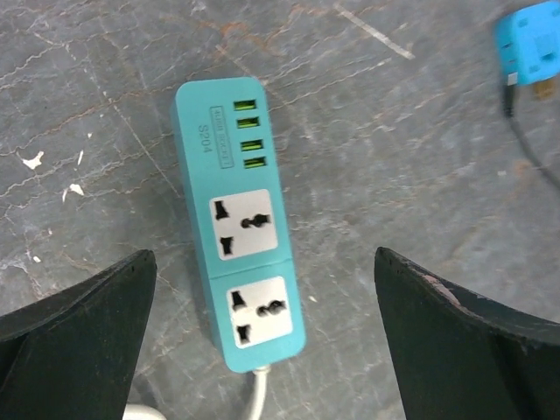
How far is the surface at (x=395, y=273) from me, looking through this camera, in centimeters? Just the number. 13
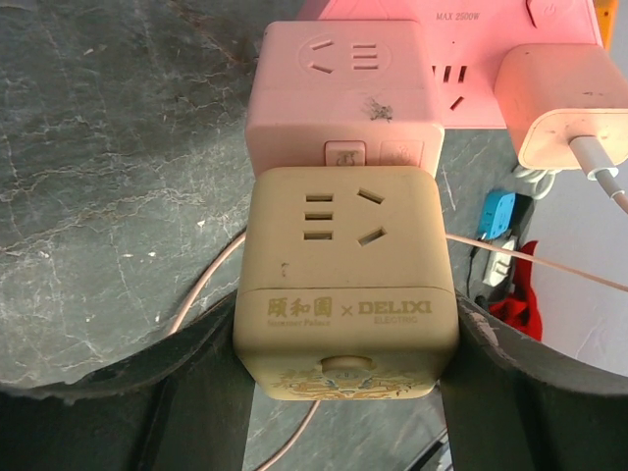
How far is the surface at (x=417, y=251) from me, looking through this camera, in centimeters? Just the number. 11
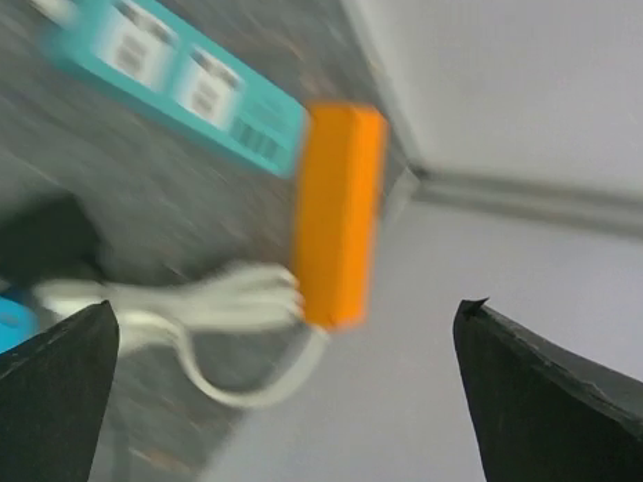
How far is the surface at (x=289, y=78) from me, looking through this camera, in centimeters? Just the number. 41
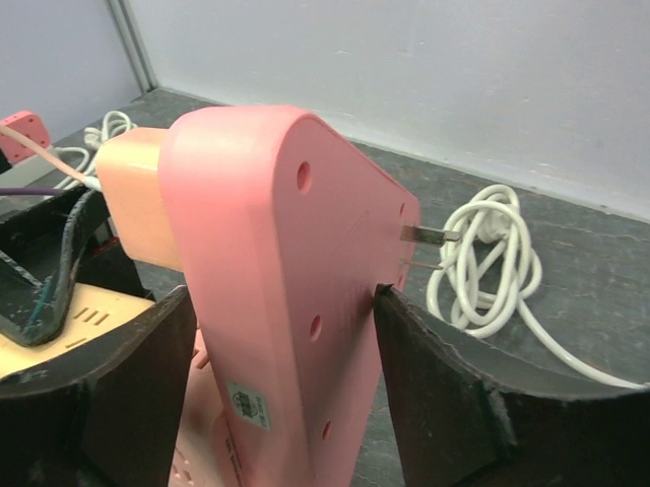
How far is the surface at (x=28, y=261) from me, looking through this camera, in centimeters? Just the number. 20
